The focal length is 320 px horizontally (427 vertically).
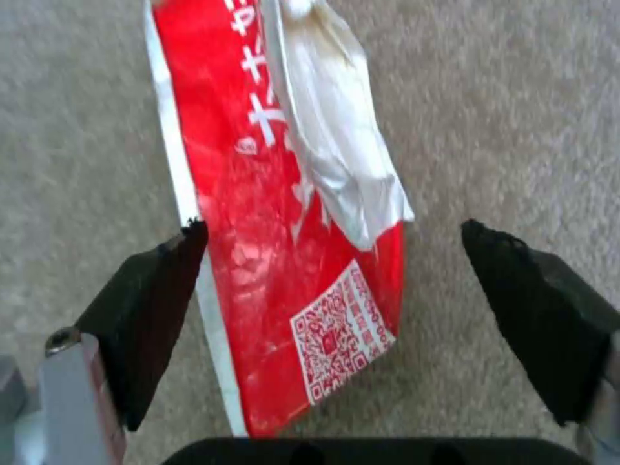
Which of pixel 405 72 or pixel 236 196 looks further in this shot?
pixel 405 72

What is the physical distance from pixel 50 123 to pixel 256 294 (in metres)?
0.12

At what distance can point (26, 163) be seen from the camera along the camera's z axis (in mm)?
150

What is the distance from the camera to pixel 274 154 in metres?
0.13

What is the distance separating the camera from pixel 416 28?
0.526 ft

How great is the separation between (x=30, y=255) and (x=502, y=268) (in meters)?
0.19

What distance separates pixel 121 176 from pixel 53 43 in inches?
2.75

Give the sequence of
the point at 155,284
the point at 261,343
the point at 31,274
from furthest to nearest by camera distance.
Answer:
the point at 31,274 → the point at 261,343 → the point at 155,284

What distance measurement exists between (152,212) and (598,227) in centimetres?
20.0

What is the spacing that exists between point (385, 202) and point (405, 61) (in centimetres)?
6.7

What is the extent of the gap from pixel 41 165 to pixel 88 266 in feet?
0.15

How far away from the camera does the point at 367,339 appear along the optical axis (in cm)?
11.7

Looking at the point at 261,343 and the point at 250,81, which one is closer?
the point at 261,343

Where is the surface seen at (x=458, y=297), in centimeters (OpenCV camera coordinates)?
(6.4, 2.1, 13.5)

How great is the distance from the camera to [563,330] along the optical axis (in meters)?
0.08

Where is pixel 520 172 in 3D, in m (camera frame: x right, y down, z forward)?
(0.097, -0.021, 0.145)

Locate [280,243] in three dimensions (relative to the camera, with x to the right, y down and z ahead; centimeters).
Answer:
(-1.2, 0.3, 12.5)

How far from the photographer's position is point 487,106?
152 millimetres

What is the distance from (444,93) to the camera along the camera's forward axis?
0.503ft

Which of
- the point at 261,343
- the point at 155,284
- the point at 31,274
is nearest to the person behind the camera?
the point at 155,284

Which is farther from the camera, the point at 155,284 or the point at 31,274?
the point at 31,274

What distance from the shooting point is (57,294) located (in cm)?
13.8

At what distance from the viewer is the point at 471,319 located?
0.438 feet
